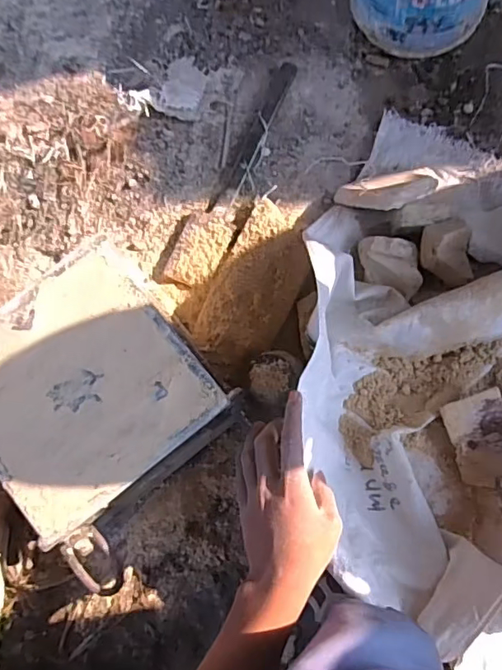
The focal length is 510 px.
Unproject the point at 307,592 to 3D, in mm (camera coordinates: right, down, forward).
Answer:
(47, 218, 400)

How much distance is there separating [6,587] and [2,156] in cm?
56.7

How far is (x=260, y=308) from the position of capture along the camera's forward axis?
0.626m

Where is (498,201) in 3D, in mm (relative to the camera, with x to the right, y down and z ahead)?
(311, -164, 649)

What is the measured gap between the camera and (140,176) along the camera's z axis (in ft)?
2.378

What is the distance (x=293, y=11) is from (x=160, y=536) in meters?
0.717

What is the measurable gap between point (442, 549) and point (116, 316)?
1.379 feet

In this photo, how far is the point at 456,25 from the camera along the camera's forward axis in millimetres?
668

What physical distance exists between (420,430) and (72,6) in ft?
2.492

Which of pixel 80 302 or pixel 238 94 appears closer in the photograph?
pixel 80 302

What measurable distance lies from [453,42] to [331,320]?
15.98 inches

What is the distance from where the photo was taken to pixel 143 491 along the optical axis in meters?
0.594

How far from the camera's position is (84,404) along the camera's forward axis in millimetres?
515

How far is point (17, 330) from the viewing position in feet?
1.781

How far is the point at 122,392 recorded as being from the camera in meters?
0.514

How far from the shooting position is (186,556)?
1.944 feet

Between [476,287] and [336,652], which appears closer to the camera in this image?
[336,652]

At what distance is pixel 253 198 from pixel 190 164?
100 millimetres

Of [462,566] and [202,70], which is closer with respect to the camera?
[462,566]

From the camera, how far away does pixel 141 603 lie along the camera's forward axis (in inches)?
23.00

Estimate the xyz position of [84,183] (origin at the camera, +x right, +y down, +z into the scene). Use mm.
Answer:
(-219, -195, 727)

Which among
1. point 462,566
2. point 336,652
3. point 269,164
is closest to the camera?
point 336,652

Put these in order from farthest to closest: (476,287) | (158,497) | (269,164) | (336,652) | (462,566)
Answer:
(269,164), (158,497), (476,287), (462,566), (336,652)
